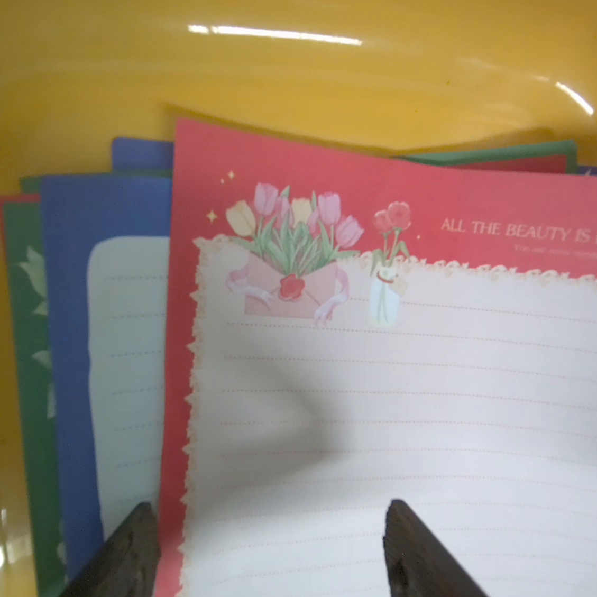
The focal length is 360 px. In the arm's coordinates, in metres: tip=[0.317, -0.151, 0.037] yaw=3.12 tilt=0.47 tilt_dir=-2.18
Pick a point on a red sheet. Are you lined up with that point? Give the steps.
Red sheet: at (449, 383)
Spot straight below the gripper: (261, 494)
Offset right in the image ≈ 0.058 m
Offset up in the image ≈ 0.028 m
Image right, in the arm's axes = (cos(yaw), sin(yaw)) = (cos(3.12), sin(3.12)) = (-1.000, 0.022)
Image up, in the arm's axes = (-sin(yaw), cos(yaw)) = (-0.022, -1.000)
Move = offset right × image right + offset up × image up = 0.058 × (-1.000, 0.022) + 0.028 × (-0.022, -1.000) = (-0.059, -0.027) m
Goal = tip + move = (0.317, -0.151) + (-0.059, -0.027) = (0.258, -0.178) m
Length of the move = √((-0.059)² + (-0.027)²) = 0.065 m
Lined up (within 0.02 m)? 0.065 ≥ 0.02, so no
